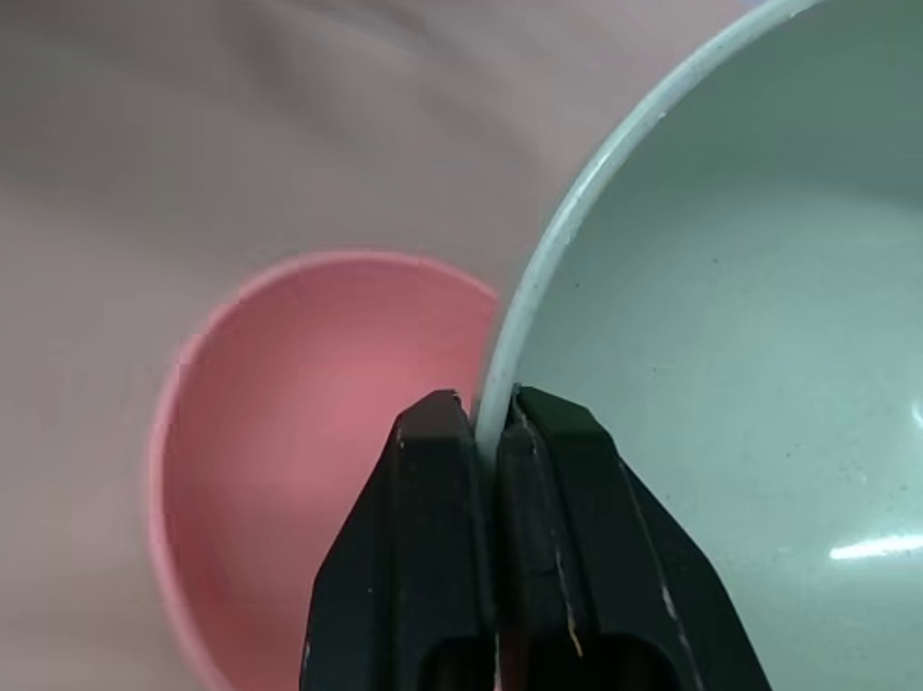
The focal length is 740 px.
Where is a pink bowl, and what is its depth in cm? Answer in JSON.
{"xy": [316, 449], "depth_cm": 20.8}
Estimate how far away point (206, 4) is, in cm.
29.1
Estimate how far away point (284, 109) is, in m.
0.283
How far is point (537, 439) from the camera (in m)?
0.077
